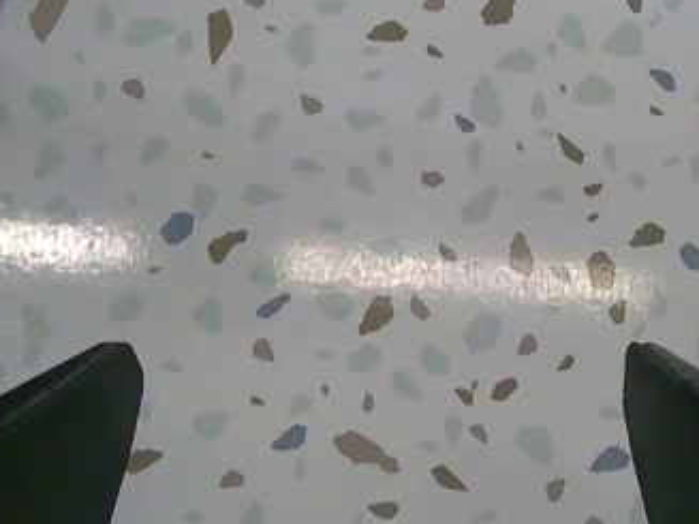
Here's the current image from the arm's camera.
(1) Let me check the distance from the spot at pixel (x=627, y=210) to the spot at pixel (x=236, y=311). [mm] No need to be exact. Leave out the unit.
Solution: 192
(2) depth from camera for the spot at pixel (x=236, y=311)
[mm] No need to be exact. Leave out the unit.
Solution: 370
(3) Distance, the spot at pixel (x=524, y=110) to the spot at pixel (x=82, y=247), in mm? No need to be exact. Leave out the unit.
Solution: 211
